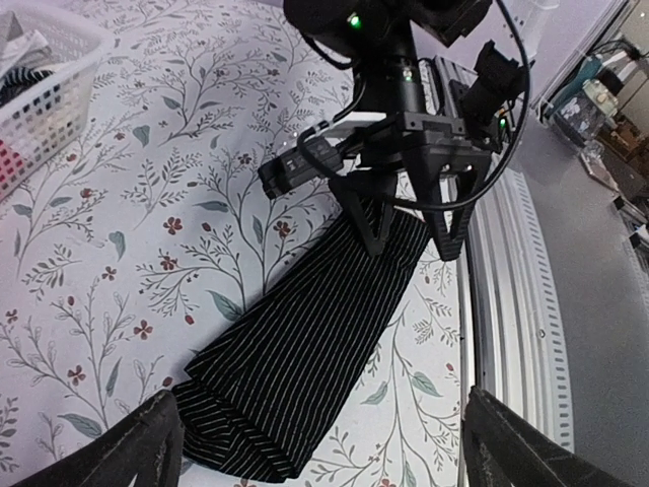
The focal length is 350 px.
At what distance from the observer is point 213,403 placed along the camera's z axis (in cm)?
19.8

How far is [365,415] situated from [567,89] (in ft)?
2.690

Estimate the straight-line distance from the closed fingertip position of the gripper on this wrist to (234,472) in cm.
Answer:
14.1

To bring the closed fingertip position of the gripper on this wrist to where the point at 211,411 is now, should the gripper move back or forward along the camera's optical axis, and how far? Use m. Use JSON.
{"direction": "forward", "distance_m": 0.101}

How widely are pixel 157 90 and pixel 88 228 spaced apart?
7.92 inches

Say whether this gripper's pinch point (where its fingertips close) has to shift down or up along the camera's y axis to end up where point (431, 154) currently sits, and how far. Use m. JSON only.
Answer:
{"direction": "up", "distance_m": 0.101}

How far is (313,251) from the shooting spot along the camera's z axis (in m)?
0.292

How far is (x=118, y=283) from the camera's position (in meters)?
0.234

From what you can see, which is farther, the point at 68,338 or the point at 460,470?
the point at 460,470

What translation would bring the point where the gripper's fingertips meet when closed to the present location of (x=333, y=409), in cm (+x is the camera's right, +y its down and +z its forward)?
(0.7, 6.6, 12.6)

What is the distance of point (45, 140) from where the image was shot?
9.19 inches

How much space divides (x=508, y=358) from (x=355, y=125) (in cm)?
27.0

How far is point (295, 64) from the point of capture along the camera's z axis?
46.6 cm

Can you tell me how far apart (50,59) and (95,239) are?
0.178m

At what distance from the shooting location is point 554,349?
323mm

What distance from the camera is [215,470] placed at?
181 mm

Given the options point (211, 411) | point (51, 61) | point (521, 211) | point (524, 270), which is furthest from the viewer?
point (521, 211)

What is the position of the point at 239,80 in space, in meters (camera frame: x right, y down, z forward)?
(-0.106, -0.204, 0.406)

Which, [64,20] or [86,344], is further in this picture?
[64,20]

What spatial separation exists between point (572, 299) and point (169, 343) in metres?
0.473

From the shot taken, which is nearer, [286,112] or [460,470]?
[460,470]

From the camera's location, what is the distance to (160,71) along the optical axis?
1.236 ft

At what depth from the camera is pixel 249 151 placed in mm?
345

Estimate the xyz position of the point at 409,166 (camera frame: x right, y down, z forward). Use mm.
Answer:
(55, -45, 210)

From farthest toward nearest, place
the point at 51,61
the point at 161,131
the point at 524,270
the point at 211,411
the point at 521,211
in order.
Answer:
the point at 521,211 > the point at 524,270 > the point at 161,131 > the point at 51,61 > the point at 211,411

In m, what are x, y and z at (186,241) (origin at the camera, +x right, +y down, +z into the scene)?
(-0.112, 0.003, 0.270)

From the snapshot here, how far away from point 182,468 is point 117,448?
16.7cm
